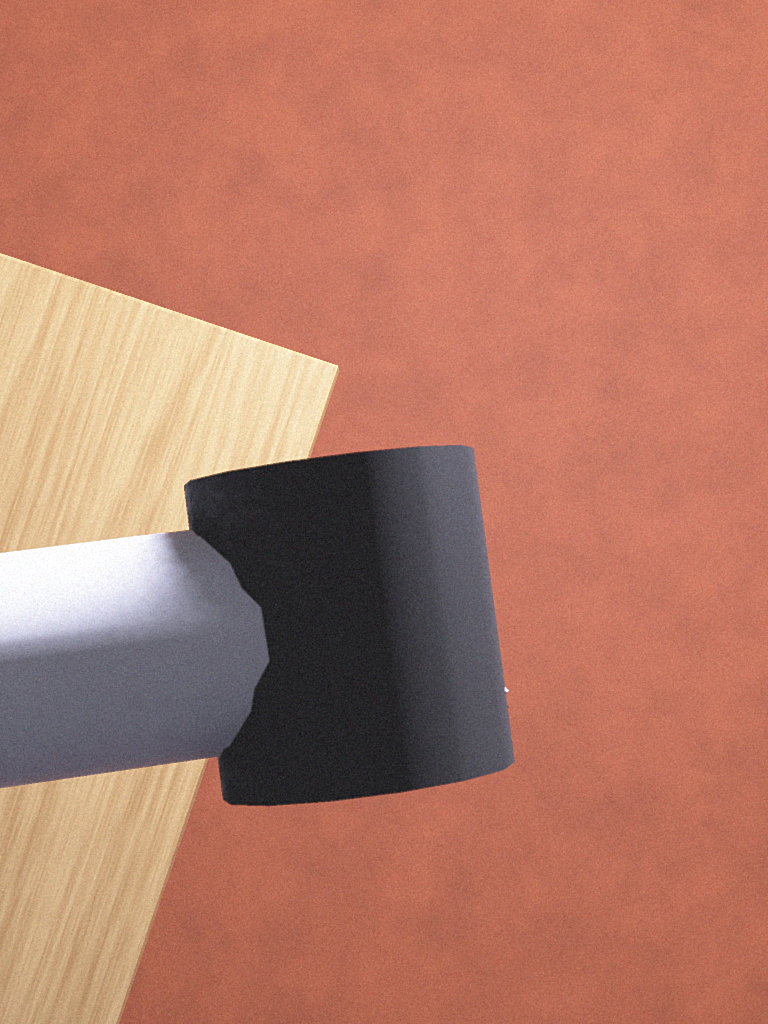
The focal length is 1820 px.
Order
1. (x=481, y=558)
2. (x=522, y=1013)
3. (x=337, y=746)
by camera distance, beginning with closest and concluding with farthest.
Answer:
(x=337, y=746), (x=481, y=558), (x=522, y=1013)

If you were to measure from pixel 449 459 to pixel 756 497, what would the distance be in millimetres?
1565

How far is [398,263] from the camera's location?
1.96 meters

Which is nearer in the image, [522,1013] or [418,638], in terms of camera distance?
[418,638]

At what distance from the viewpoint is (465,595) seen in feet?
1.40

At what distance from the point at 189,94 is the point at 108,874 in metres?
1.15

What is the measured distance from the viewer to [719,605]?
1942 millimetres

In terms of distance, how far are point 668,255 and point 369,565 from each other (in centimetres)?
160.2

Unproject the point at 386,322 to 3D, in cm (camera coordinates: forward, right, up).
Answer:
(195.6, 0.3, 20.3)

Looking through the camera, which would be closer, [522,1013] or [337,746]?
[337,746]

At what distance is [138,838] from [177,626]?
63.3 centimetres

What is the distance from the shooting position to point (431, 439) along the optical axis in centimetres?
195.1

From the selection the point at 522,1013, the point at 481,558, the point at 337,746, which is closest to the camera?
the point at 337,746

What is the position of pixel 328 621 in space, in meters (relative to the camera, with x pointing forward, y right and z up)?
(0.413, -0.013, -0.025)

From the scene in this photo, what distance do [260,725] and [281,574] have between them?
0.04m

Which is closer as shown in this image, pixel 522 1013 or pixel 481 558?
pixel 481 558

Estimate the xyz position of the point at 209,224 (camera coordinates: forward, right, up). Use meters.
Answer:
(1.962, -0.188, 0.309)

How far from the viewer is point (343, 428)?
1.95 m

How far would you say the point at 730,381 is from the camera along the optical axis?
6.405ft

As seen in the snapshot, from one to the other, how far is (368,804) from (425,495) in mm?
1546

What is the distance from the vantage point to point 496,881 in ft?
6.33

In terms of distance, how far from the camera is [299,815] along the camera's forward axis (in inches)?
76.15

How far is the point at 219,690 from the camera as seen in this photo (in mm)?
418
